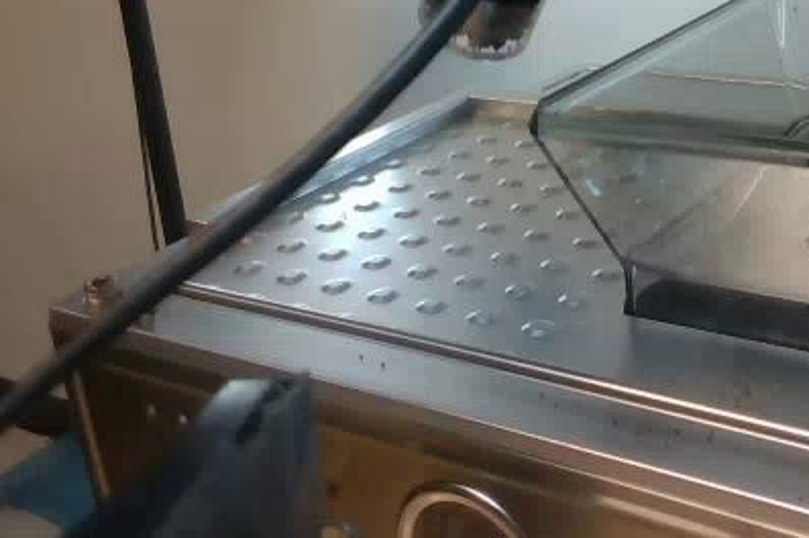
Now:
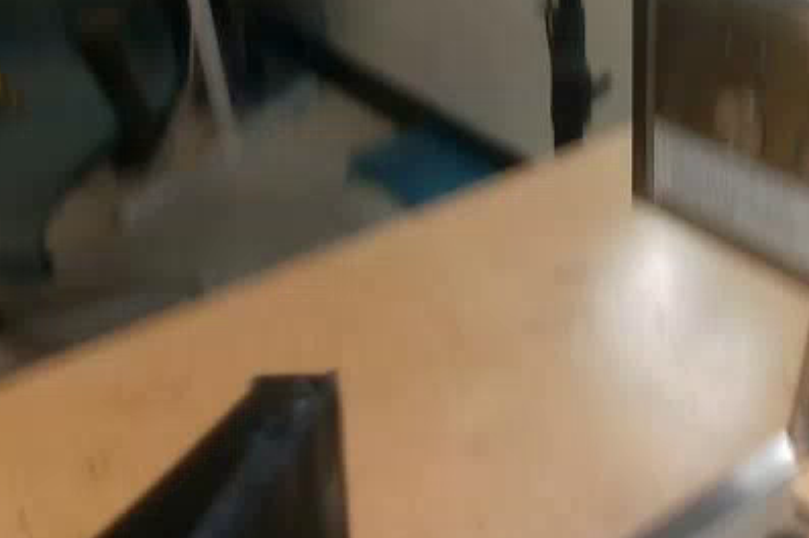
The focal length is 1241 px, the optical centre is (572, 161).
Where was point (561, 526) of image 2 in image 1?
out of view
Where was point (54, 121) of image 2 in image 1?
out of view
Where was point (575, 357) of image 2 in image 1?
out of view
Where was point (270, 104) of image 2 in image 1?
out of view
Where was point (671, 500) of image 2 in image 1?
out of view
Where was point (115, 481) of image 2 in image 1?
out of view
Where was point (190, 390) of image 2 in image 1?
out of view
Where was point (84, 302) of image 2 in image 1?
out of view
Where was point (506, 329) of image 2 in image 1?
out of view
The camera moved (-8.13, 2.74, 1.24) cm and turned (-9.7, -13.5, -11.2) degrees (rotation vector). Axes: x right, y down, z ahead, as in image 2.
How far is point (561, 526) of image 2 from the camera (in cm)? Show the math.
Match in image 1: out of view, so can't triangulate
Depth ≈ 59.0 cm
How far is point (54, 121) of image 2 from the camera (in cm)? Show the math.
Match in image 1: out of view, so can't triangulate
Depth ≈ 146.7 cm
